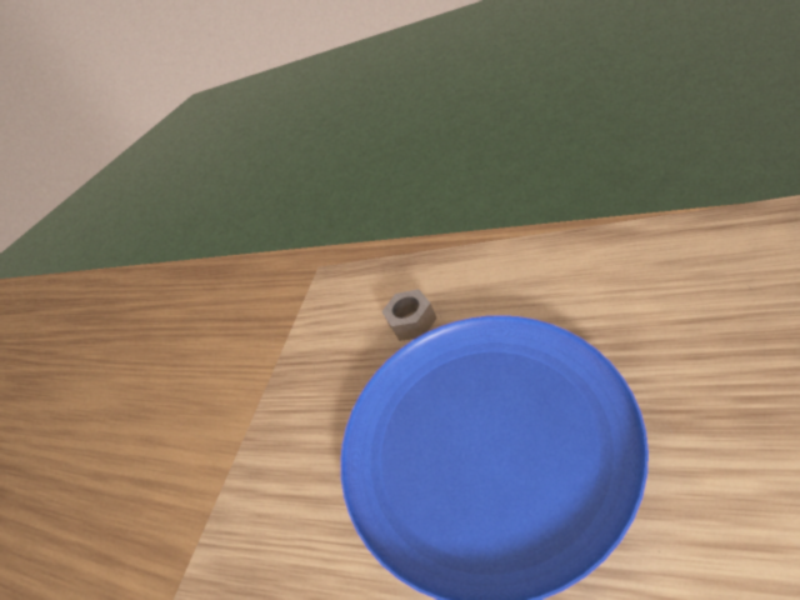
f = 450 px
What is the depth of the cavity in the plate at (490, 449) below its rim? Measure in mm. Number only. 14
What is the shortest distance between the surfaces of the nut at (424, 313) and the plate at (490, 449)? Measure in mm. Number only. 14
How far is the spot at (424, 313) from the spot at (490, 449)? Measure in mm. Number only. 126
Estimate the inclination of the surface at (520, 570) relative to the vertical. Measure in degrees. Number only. 71
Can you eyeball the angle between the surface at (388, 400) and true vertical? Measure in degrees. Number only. 70
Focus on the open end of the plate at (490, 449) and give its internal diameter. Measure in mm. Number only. 188
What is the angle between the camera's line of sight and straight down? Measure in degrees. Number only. 49
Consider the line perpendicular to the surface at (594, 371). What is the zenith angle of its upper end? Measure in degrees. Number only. 28
